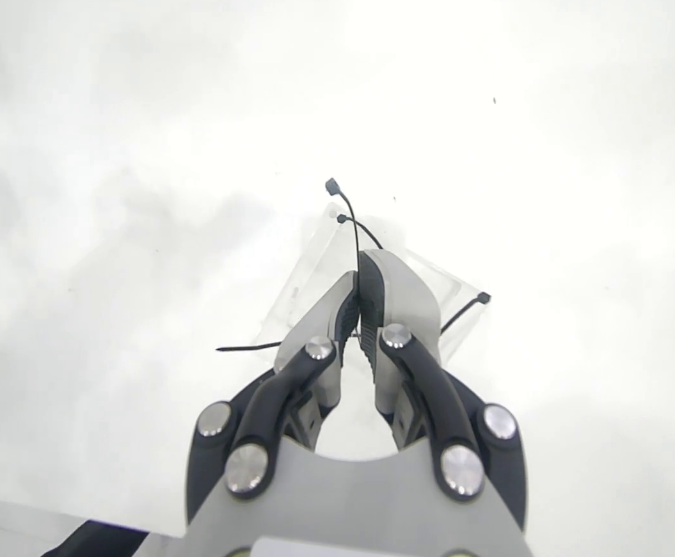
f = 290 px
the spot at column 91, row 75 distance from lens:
19.8 centimetres.
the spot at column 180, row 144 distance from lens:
19.4 centimetres.
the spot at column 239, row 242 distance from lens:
19.7 centimetres.
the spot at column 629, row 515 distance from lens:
17.3 centimetres.
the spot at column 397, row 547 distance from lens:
5.1 centimetres.
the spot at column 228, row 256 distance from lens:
20.0 centimetres.
